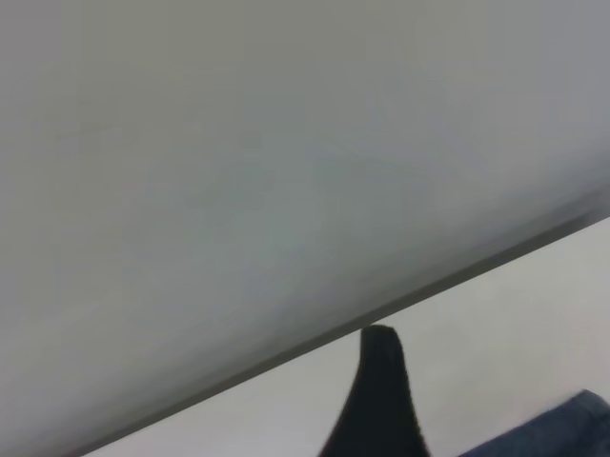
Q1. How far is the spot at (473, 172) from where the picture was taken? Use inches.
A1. about 19.7 inches

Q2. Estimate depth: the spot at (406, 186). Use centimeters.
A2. about 46.8 centimeters

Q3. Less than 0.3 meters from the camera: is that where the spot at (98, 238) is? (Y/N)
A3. N

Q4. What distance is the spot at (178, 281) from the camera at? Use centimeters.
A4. about 41.9 centimeters

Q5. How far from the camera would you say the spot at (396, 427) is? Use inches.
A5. about 3.4 inches

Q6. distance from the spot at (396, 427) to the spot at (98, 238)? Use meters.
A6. about 0.308 meters

